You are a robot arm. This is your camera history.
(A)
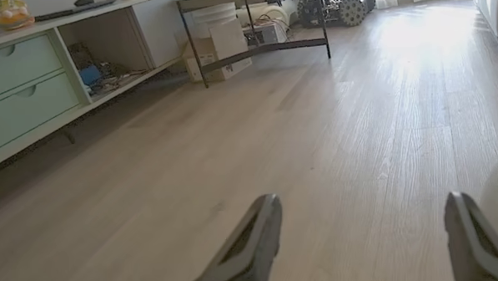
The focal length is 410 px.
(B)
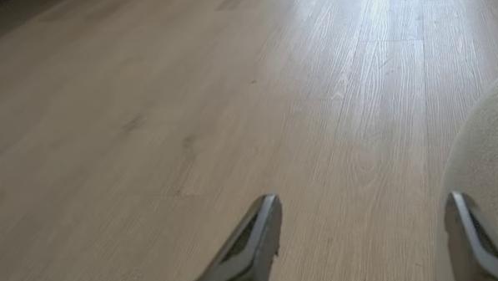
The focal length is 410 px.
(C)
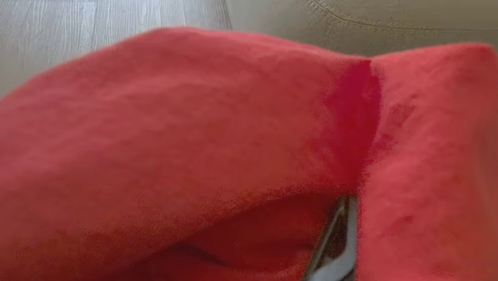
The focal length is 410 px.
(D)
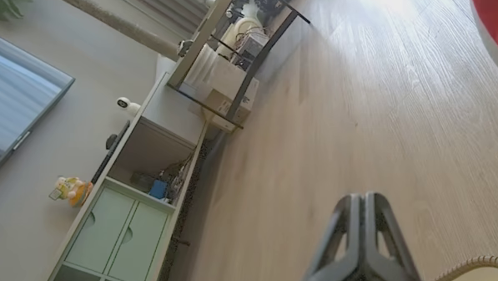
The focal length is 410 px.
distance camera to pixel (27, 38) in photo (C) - 0.94 m.
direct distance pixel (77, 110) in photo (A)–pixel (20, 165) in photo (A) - 0.38 m.
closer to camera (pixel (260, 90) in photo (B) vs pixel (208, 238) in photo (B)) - Pixel (208, 238) in photo (B).
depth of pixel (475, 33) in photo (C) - 0.42 m.
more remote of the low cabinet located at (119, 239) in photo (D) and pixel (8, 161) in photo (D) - Pixel (8, 161) in photo (D).
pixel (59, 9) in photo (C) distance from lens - 1.02 m.
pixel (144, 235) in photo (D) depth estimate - 1.93 m.
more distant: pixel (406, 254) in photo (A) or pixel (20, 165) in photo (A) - Pixel (20, 165) in photo (A).
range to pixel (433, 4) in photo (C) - 0.43 m.
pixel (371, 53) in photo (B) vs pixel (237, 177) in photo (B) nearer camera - Pixel (237, 177) in photo (B).
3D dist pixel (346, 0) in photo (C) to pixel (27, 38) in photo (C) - 0.73 m.
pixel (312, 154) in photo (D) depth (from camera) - 1.41 m.
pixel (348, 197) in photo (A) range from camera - 1.05 m.
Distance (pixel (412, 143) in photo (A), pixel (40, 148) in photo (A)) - 1.77 m.
